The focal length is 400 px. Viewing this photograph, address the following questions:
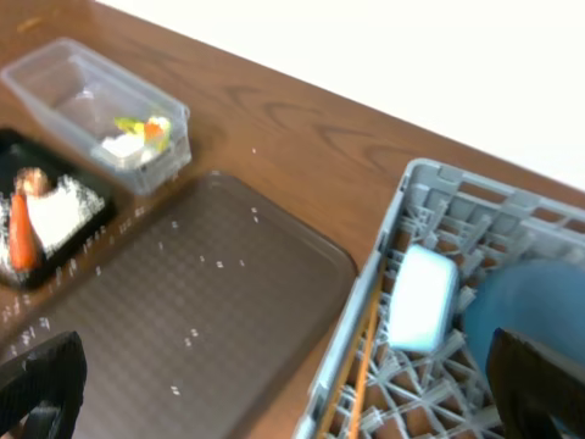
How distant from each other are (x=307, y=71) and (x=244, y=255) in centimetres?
40.1

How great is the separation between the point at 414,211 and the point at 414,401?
0.26 m

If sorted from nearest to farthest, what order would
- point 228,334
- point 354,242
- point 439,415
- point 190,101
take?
point 439,415
point 228,334
point 354,242
point 190,101

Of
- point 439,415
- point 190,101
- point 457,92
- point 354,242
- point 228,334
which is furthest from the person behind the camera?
point 190,101

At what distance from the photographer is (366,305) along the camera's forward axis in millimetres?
454

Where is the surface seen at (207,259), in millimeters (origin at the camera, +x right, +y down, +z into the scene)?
(-117, 55, 547)

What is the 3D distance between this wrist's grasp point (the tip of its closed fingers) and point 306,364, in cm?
40.1

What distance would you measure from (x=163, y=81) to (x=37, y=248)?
0.40 metres

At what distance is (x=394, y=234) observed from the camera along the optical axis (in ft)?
1.79

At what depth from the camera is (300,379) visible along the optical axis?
1.514ft

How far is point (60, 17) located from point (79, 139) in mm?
515

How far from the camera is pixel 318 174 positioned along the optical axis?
64.0cm

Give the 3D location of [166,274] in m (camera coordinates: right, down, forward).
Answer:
(-0.170, 0.075, 0.532)

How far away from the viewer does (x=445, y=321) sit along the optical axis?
397 millimetres

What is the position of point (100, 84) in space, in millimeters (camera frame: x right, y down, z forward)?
(-346, -243, 703)

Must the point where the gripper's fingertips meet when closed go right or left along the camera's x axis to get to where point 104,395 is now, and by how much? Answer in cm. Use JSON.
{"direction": "left", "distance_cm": 21.3}

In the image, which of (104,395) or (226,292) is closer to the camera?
(104,395)

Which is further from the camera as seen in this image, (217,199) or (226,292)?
(217,199)

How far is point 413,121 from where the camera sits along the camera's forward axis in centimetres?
70.7

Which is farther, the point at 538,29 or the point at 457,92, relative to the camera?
the point at 457,92

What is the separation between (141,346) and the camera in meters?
0.48

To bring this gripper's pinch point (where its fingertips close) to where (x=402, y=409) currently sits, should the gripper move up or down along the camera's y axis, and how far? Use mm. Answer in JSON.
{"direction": "down", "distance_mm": 173}

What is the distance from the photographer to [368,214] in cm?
60.0

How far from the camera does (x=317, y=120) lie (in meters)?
0.71

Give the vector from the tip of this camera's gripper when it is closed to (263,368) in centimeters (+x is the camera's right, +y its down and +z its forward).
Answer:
(-3.2, 14.2, 37.1)

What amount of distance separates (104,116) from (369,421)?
2.117ft

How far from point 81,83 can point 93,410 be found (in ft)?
1.89
